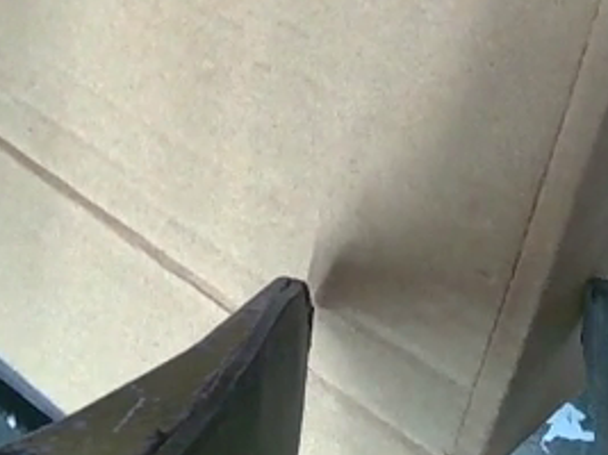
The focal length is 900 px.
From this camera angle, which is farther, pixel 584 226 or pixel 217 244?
pixel 217 244

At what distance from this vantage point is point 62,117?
0.20 m

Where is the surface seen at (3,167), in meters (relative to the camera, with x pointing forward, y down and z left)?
(0.213, -0.014, 0.066)

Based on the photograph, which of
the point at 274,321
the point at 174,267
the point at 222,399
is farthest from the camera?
the point at 174,267

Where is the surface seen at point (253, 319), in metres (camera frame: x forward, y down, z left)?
(0.126, 0.013, 0.006)

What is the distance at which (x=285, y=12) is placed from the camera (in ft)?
0.48

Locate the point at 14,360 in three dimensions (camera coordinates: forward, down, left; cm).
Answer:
(22.4, 3.1, 6.6)

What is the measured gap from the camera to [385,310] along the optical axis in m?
0.15

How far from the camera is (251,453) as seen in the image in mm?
109

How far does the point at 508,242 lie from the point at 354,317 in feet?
0.11

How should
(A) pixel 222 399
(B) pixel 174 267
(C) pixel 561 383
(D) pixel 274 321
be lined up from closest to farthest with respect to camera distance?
(A) pixel 222 399 → (D) pixel 274 321 → (C) pixel 561 383 → (B) pixel 174 267

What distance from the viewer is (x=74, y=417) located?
0.10m

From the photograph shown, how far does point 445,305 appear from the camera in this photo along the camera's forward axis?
0.14 m

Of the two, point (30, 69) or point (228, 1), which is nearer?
point (228, 1)

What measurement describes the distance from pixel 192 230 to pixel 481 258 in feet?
0.21

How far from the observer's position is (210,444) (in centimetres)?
9.2

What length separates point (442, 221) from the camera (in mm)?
135

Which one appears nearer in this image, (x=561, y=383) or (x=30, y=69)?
(x=561, y=383)

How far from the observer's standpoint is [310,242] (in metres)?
0.15

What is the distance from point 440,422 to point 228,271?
0.05m

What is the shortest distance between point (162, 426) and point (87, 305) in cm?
11.5

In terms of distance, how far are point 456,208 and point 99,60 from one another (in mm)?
86

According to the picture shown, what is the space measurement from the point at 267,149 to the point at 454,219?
39 millimetres
